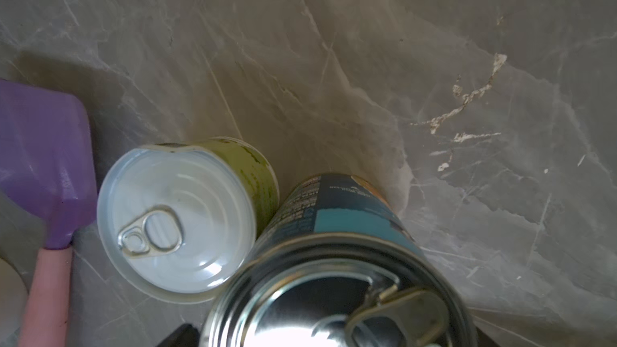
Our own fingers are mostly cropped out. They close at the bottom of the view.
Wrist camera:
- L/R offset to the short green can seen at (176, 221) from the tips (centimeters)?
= 7.1 left
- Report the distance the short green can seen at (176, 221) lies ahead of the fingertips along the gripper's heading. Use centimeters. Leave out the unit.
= 4.6
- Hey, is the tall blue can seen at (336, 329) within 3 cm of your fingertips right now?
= yes
